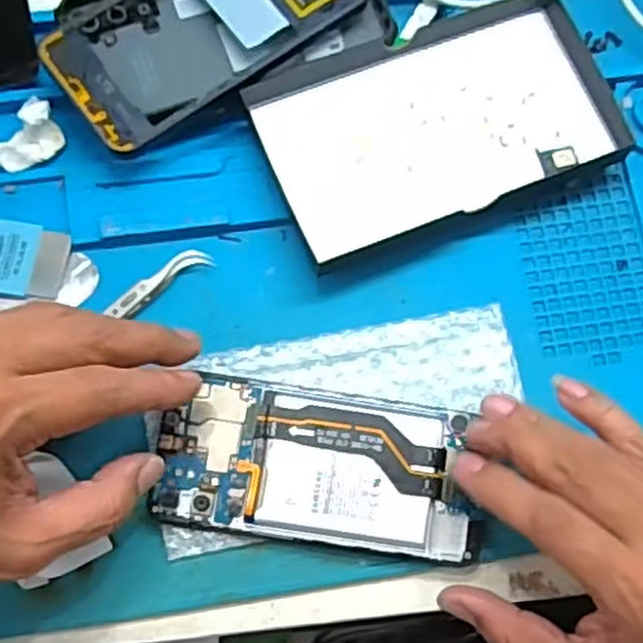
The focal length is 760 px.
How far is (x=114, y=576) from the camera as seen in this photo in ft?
1.131

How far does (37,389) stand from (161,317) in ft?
0.379

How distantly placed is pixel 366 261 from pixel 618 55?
0.197 m

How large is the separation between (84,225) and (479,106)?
217 millimetres

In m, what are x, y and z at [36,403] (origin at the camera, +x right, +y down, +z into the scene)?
(-0.101, 0.030, 0.272)

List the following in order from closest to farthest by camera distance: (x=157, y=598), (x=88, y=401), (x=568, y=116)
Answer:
(x=88, y=401) < (x=157, y=598) < (x=568, y=116)

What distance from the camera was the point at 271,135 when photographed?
40.8 centimetres

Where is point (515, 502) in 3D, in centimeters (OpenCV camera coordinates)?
(8.1, 7.6, 30.8)

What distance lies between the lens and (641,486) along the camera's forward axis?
30.6 cm

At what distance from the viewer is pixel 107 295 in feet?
1.292

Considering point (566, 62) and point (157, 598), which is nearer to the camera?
point (157, 598)

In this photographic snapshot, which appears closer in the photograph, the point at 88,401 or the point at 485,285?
the point at 88,401

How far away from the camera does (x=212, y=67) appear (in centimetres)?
42.6

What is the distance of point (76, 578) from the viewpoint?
344mm

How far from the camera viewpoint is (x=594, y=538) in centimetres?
28.8

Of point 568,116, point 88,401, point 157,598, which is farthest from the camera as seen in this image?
point 568,116

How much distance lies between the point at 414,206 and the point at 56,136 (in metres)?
0.189

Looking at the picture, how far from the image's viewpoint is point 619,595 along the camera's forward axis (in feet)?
0.916

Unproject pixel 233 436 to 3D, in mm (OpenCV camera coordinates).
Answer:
(-41, 56, 357)

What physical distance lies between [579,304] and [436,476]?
12.3cm

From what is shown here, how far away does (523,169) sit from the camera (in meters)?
0.413

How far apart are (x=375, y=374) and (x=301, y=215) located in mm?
86

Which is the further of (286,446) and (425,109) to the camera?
(425,109)
